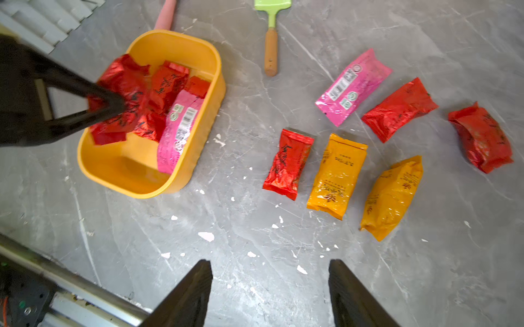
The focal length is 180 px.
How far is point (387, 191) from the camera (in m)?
0.24
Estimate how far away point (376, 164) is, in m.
0.30
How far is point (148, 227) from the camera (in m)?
0.31
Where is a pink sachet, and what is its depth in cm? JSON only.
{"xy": [351, 85], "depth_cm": 29.0}
